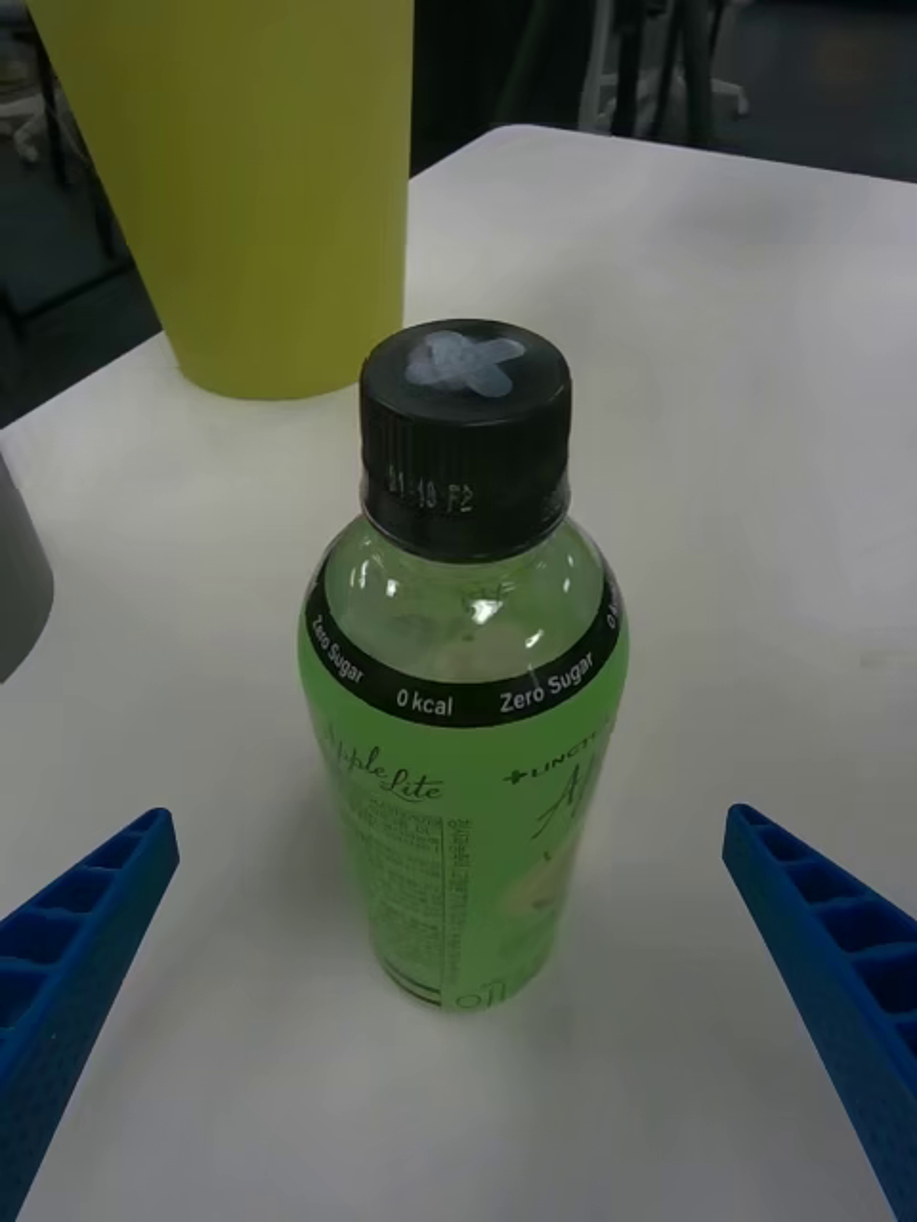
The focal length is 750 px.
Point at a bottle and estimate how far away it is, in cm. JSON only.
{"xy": [463, 676], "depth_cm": 11.8}
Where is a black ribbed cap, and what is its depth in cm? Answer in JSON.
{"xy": [457, 440], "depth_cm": 9.6}
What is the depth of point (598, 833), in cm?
27.6
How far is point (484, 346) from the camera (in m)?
0.11
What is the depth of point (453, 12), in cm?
144.2
